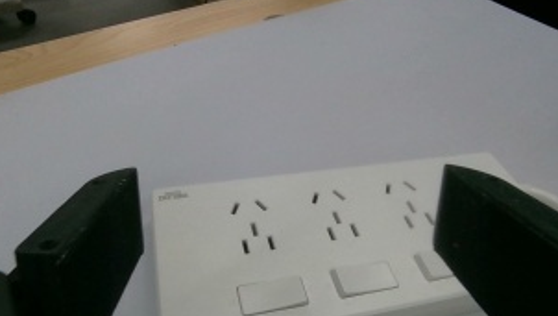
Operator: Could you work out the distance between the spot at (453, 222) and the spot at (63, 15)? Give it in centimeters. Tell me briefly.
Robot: Around 190.0 centimeters, point to point.
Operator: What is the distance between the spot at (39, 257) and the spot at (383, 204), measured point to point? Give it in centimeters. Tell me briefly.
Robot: 18.7 centimeters or so.
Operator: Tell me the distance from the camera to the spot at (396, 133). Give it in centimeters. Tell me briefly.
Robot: Close to 30.7 centimeters.
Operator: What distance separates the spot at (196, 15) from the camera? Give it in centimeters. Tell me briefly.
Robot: Looks like 44.5 centimeters.
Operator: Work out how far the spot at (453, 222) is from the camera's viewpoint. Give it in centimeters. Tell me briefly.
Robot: 9.8 centimeters or so.
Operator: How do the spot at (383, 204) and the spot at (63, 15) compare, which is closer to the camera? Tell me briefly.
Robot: The spot at (383, 204), it seems.
